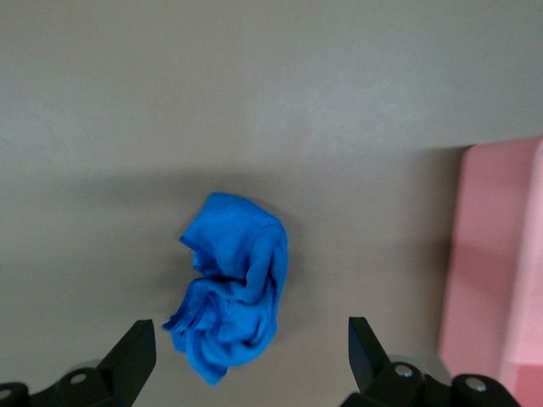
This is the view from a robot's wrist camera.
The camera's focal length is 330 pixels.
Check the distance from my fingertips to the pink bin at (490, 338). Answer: ~20.1 cm
